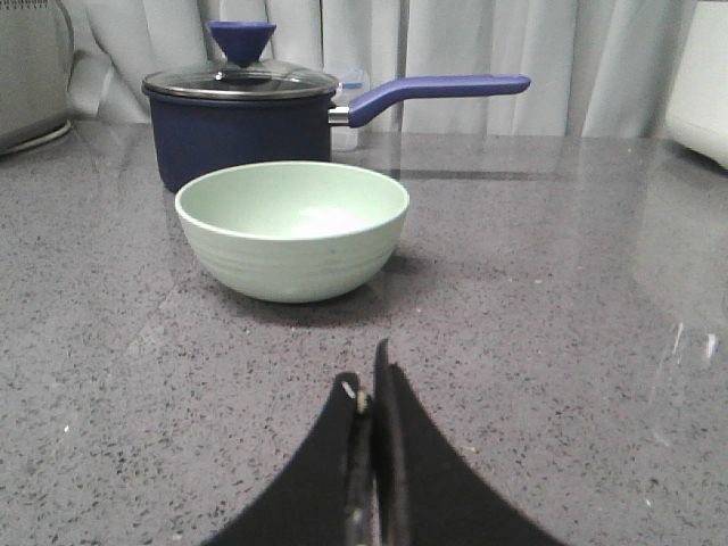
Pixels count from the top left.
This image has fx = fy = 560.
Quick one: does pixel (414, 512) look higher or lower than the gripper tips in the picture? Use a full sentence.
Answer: In the picture, pixel (414, 512) appears lower than the gripper tips.
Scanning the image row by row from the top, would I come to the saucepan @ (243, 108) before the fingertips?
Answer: Yes.
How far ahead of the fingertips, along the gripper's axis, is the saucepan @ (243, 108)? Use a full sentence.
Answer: Looking down the gripper's axis, the fingertips are behind the saucepan @ (243, 108) by 0.358 m.
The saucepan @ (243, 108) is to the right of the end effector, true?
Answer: no
